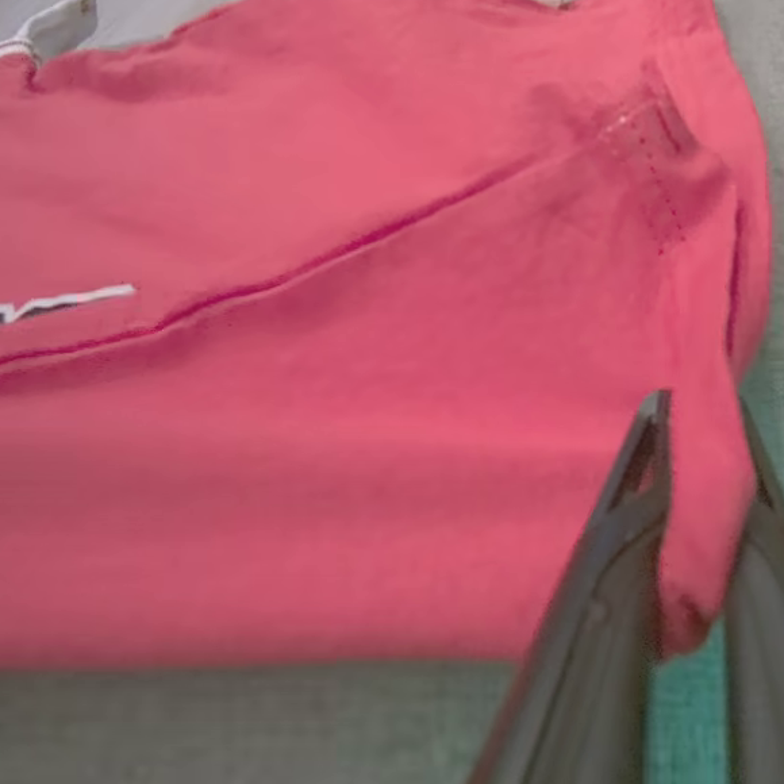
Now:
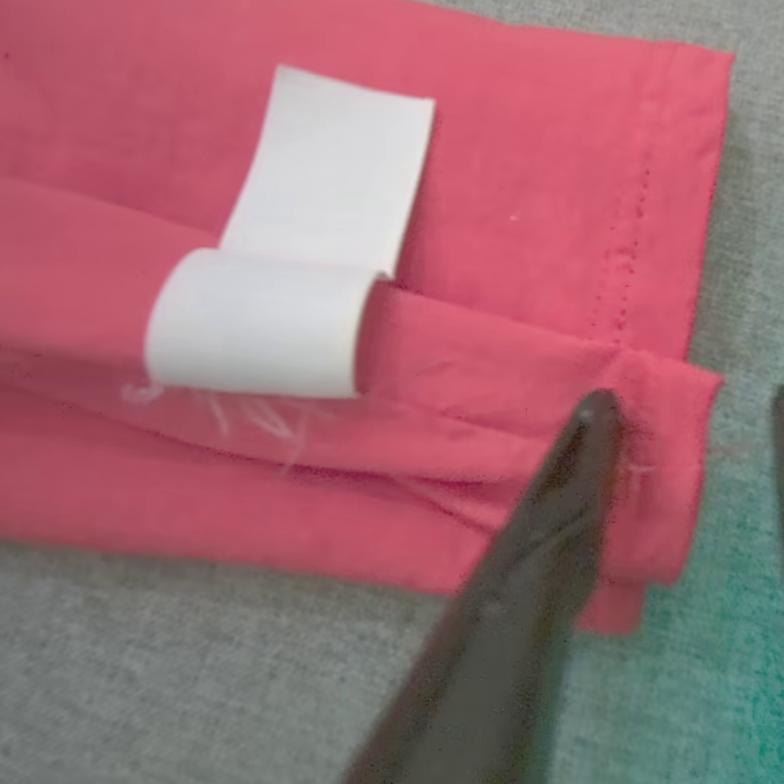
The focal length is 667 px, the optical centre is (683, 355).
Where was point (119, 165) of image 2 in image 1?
[434, 167]
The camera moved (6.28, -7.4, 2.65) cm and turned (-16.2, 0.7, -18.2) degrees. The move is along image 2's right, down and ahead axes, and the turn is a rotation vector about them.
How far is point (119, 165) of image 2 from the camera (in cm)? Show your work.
Same point in image 1: (434, 167)
Lens distortion: too large to triangulate
Depth by eye ≈ 11.8 cm
